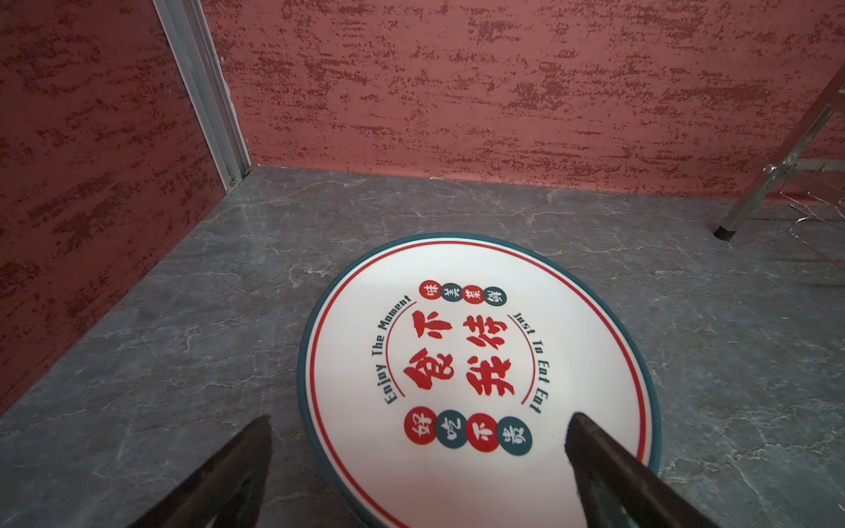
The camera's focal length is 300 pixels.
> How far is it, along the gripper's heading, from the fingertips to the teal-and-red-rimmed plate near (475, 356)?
Looks like 83 millimetres.
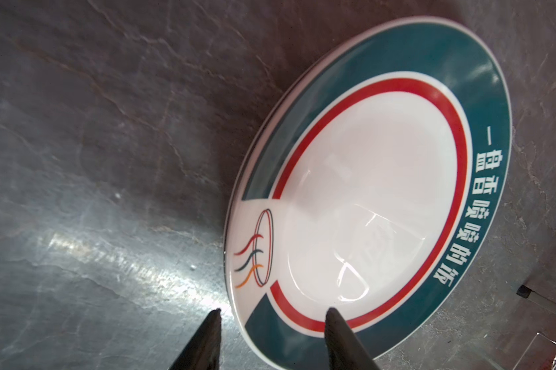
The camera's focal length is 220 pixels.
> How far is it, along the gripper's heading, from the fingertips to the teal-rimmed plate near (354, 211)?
Looks like 58 millimetres.
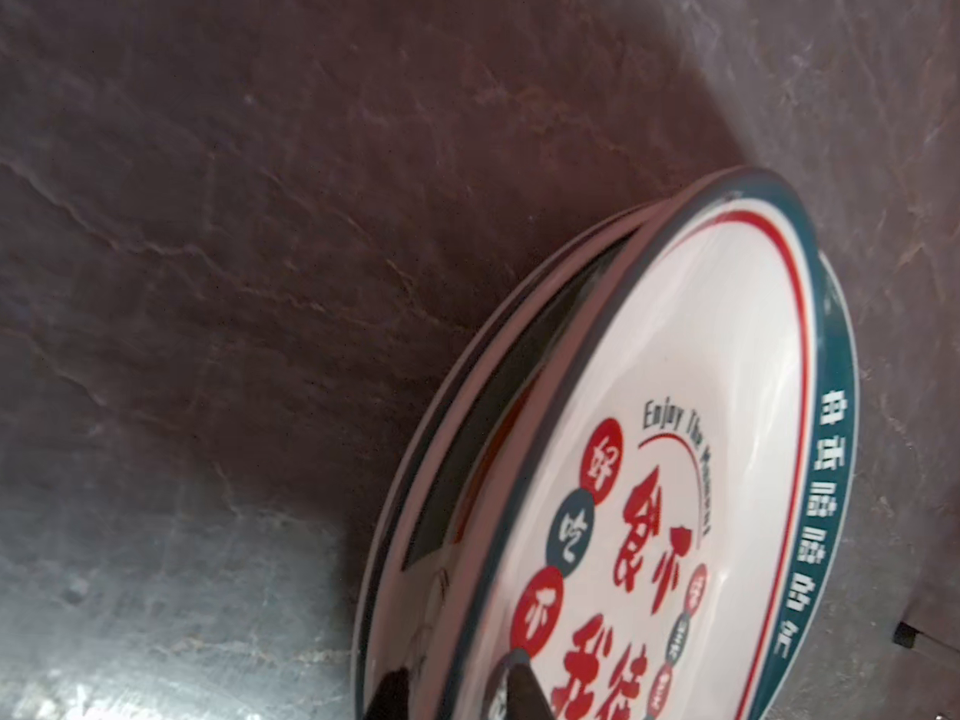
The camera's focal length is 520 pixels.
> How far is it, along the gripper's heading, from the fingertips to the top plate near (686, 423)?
Looks like 72 millimetres.
